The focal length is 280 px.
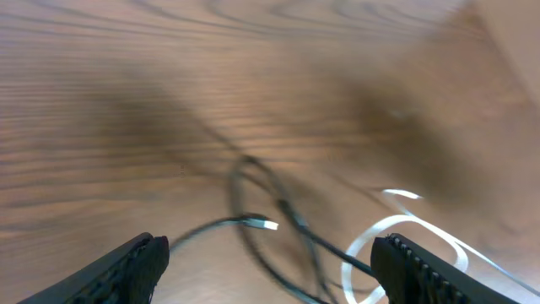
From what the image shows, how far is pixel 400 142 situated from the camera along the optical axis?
17.02 inches

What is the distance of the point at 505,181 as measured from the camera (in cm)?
51.7

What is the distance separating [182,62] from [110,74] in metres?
0.079

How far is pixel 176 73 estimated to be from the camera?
318 millimetres

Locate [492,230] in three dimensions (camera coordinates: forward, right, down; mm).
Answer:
(448, 365, 130)

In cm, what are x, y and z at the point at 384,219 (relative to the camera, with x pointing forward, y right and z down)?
(36.5, 15.1, 8.9)

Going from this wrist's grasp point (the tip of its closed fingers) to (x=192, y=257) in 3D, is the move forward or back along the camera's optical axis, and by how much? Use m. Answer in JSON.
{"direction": "forward", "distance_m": 0.162}

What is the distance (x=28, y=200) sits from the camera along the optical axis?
223 millimetres

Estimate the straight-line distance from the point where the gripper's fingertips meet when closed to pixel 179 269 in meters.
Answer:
0.190

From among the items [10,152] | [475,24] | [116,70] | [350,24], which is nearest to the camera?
[10,152]

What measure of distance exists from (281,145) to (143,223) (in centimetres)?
17.4

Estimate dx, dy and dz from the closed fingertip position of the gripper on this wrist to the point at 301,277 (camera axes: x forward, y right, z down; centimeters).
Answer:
(19.6, 3.3, 10.0)

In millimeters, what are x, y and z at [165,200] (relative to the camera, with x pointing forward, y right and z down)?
(265, -103, 47)

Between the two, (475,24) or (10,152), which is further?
(475,24)

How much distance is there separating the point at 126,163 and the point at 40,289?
11.5 centimetres

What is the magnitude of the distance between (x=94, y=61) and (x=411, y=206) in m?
0.438

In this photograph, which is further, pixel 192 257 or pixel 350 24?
pixel 350 24

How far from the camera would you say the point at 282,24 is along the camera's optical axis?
42.0 cm

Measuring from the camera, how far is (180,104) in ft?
1.005

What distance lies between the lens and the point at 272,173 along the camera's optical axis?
0.322 m

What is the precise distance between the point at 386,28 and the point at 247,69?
0.338 meters

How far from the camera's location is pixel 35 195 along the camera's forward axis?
0.226 meters

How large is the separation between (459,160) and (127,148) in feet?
1.700

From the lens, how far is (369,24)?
0.517 meters

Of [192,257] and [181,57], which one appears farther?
[181,57]

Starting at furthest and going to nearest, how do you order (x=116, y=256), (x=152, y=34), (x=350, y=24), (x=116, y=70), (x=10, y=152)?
(x=350, y=24)
(x=152, y=34)
(x=116, y=70)
(x=10, y=152)
(x=116, y=256)

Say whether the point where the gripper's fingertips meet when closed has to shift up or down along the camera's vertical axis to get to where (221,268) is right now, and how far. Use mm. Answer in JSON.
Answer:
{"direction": "down", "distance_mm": 78}
